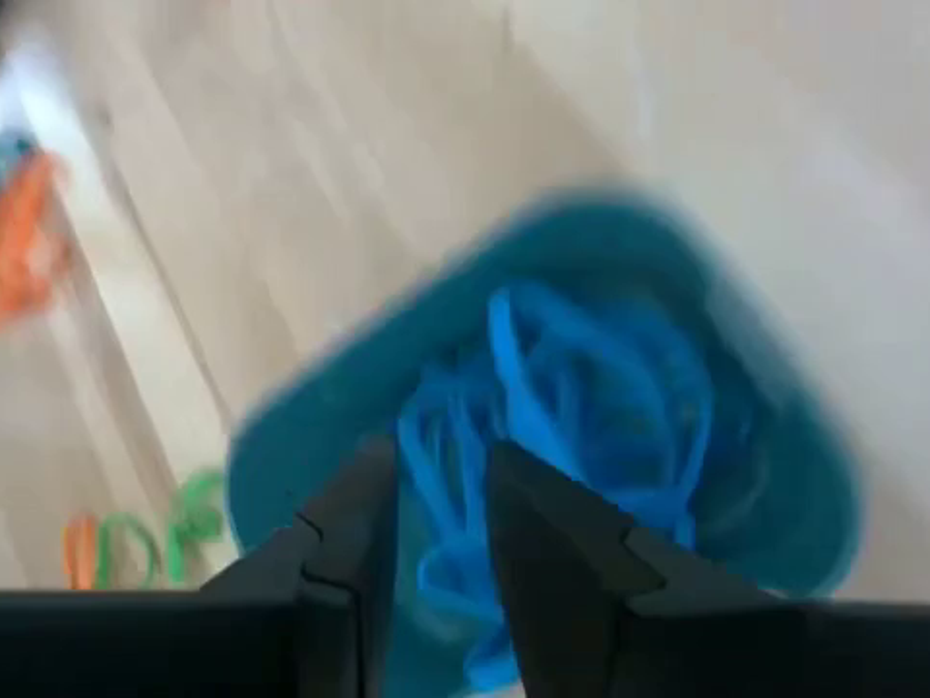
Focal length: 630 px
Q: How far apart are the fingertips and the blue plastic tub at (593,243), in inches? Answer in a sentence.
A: Measured at the fingertips, my distance to the blue plastic tub is 3.4 in.
